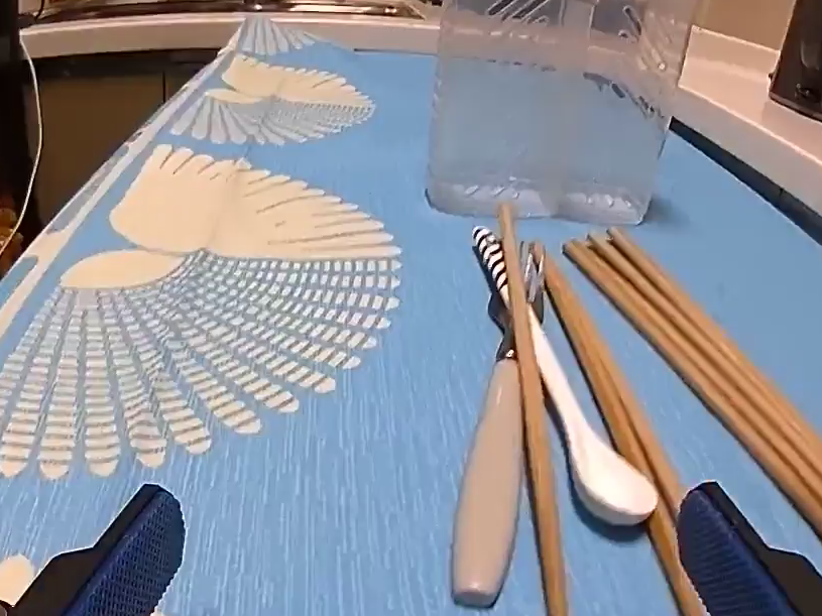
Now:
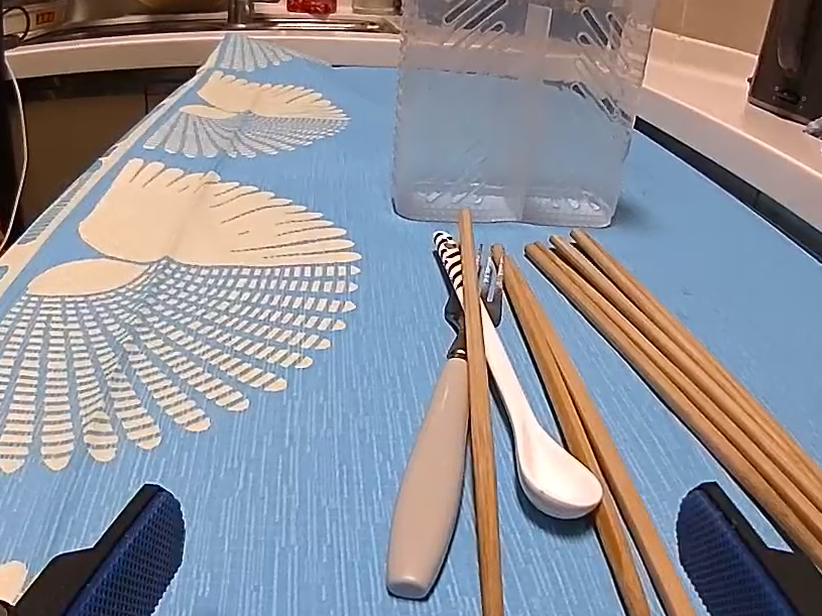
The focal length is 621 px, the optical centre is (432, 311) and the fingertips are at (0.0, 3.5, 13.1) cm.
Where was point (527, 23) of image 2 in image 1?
[568, 17]
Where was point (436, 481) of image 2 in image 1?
[496, 486]
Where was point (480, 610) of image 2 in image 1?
out of view
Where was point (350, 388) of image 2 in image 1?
[400, 389]
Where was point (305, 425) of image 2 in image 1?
[358, 427]
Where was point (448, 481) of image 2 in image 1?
[507, 486]
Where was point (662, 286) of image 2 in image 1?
[696, 287]
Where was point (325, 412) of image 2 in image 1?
[377, 414]
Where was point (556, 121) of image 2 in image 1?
[594, 116]
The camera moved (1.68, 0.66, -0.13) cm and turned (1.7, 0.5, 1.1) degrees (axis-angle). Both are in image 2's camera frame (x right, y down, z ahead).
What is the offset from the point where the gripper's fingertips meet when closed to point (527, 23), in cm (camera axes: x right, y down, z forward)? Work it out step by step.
Same point in image 1: (568, 17)
Lens distortion: too large to triangulate
Estimated depth ≈ 30.9 cm
Right of the camera ≈ 5.2 cm
Down from the camera ≈ -15.7 cm
From the fingertips = (right, down, depth) − fingertips = (5.2, -15.7, 30.9) − (0.0, 3.5, 13.1) = (5.2, -19.2, 17.8) cm
Would closing now pinch that exact spot? no
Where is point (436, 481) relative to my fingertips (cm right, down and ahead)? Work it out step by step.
Same point in image 1: (496, 486)
Lens distortion: small
With the camera's turn undone = (496, 486) rotated by (-1.7, -0.5, -1.1) degrees = (495, 505)
Shift in x = 495 − 436 = 59 px
Pixels from centre = 495 − 432 = 63 px
Depth = (focal length × move right − pixels from centre × move ahead) ÷ shift = (621 × 1.68 − 63 × (-0.13)) ÷ 59 = (1043.28 − (-8.19)) ÷ 59 = 1051.47 ÷ 59 = 17.8 cm
Right of the camera = (x − centre x) × depth ÷ focal length = (436 − 432) × 17.8 ÷ 621 = 0.1 cm
Down from the camera = (y − centre y) × depth ÷ focal length = (481 − 311) × 17.8 ÷ 621 = 4.9 cm
From the fingertips = (right, down, depth) − fingertips = (0.1, 4.9, 17.8) − (0.0, 3.5, 13.1) = (0.1, 1.4, 4.7) cm
Would closing now pinch that exact spot? no
